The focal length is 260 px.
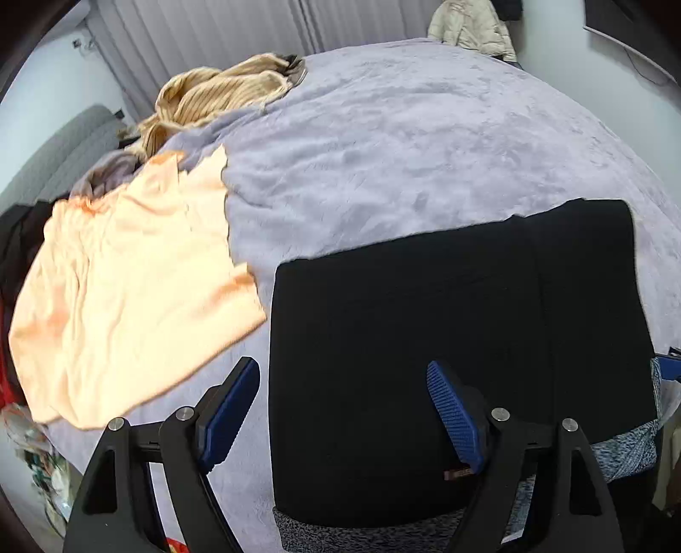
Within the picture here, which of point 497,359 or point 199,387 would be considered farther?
point 199,387

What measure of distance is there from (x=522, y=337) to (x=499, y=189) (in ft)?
0.622

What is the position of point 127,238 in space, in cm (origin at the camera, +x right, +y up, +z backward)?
(-39.8, 9.7, -35.8)

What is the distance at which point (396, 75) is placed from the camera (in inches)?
20.22

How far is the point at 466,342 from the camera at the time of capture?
0.492ft

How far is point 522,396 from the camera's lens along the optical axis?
124 millimetres

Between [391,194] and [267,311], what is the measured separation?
0.183 metres

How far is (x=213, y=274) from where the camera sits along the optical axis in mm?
278

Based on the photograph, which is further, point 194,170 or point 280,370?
point 194,170

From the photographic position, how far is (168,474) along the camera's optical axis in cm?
4.2

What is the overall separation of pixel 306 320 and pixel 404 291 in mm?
73

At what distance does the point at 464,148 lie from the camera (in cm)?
29.4

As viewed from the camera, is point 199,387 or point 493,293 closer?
point 493,293

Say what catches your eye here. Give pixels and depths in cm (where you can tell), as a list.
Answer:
- tan ribbed garment [221, 98]: 57.3 cm
- peach garment [127, 297]: 29.0 cm
- small brownish tag [457, 472]
- lavender bedspread [404, 141]: 32.7 cm
- grey heathered waistband [621, 450]
- black pants [446, 332]: 15.7 cm

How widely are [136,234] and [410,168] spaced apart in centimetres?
46.5

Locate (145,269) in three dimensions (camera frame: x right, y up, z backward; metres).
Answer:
(-0.291, 0.031, -0.309)

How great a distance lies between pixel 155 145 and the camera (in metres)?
0.496

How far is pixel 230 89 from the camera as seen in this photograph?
562 millimetres
